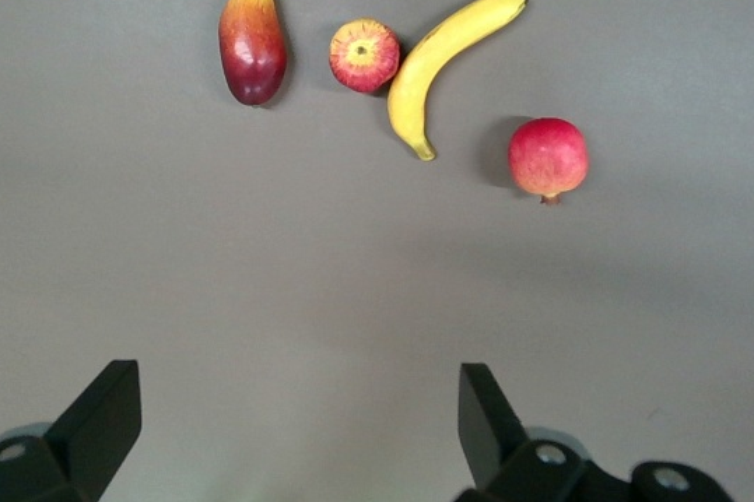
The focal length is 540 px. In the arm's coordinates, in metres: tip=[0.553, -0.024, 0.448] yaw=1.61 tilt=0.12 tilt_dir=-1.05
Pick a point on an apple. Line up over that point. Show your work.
Apple: pixel (363, 58)
Spot straight below the gripper: (366, 184)
Error right in the image ≈ 0.002 m
Error up in the image ≈ 0.132 m
Image right, in the arm's axes = (cos(yaw), sin(yaw)) = (cos(1.61), sin(1.61)) = (-0.039, 0.999)
Image up, in the arm's axes = (-sin(yaw), cos(yaw)) = (-0.999, -0.039)
Move = error right × image right + error up × image up = 0.002 × (-0.039, 0.999) + 0.132 × (-0.999, -0.039) = (-0.132, -0.003) m
Target = tip + move = (0.553, -0.024) + (-0.132, -0.003) = (0.421, -0.027) m
Distance to move = √((-0.132)² + (-0.003)²) = 0.132 m
Lined up before the move (within 0.02 m)? 0.132 ≥ 0.02, so no
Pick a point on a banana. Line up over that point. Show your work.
Banana: pixel (428, 58)
Spot straight below the gripper: (366, 184)
Error right in the image ≈ 0.066 m
Error up in the image ≈ 0.133 m
Image right, in the arm's axes = (cos(yaw), sin(yaw)) = (cos(1.61), sin(1.61)) = (-0.039, 0.999)
Image up, in the arm's axes = (-sin(yaw), cos(yaw)) = (-0.999, -0.039)
Move = error right × image right + error up × image up = 0.066 × (-0.039, 0.999) + 0.133 × (-0.999, -0.039) = (-0.135, 0.061) m
Target = tip + move = (0.553, -0.024) + (-0.135, 0.061) = (0.418, 0.037) m
Distance to move = √((-0.135)² + 0.061²) = 0.148 m
Lined up before the move (within 0.02 m)? 0.148 ≥ 0.02, so no
